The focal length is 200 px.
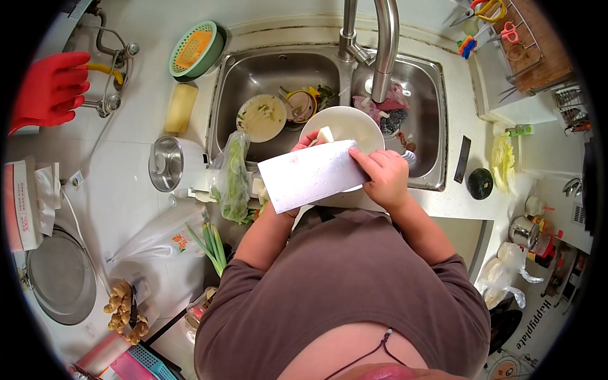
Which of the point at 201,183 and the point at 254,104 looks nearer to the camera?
the point at 201,183

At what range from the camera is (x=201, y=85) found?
0.575m

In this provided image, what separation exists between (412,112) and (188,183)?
2.830 feet

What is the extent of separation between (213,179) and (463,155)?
79.9 centimetres

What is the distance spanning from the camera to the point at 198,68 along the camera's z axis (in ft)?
1.569

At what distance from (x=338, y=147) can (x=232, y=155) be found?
35.3 centimetres

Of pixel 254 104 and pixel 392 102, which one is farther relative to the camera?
pixel 254 104

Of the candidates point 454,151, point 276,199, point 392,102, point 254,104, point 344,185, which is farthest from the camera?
point 254,104

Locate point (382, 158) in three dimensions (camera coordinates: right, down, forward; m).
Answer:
(0.134, -0.046, 0.294)

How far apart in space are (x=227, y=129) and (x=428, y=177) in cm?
68.4

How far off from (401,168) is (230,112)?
1.943ft

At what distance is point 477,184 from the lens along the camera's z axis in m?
0.393

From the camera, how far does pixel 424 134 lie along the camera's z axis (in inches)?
22.87

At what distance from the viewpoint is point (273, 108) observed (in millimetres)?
664

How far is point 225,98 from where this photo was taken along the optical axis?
60.2 cm

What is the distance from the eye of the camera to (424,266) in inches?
7.73

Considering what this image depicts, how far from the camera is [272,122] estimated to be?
2.201ft

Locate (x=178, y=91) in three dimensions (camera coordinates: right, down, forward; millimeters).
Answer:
(-420, -328, 519)

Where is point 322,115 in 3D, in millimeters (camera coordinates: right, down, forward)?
(56, -173, 456)

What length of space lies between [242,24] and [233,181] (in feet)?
1.852

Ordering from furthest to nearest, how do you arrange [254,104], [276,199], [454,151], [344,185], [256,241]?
1. [254,104]
2. [454,151]
3. [256,241]
4. [344,185]
5. [276,199]

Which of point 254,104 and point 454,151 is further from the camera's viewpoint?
point 254,104

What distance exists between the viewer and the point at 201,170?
1.911 feet
